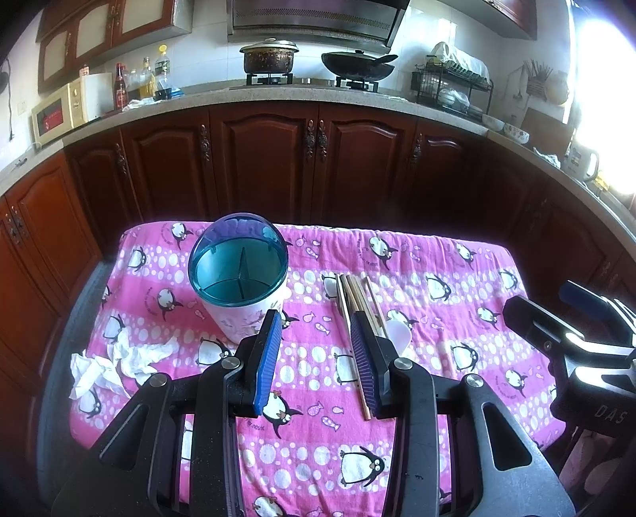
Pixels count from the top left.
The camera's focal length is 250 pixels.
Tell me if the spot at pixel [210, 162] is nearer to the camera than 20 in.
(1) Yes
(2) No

(2)

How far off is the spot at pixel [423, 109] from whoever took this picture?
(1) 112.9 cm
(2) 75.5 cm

(2)

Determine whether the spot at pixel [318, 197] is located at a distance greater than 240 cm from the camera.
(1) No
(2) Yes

(1)

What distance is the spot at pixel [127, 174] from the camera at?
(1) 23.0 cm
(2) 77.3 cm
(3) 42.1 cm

(2)

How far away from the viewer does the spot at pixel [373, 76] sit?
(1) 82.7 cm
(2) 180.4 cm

(1)

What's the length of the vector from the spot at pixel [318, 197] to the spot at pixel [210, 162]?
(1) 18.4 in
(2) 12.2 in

(1)

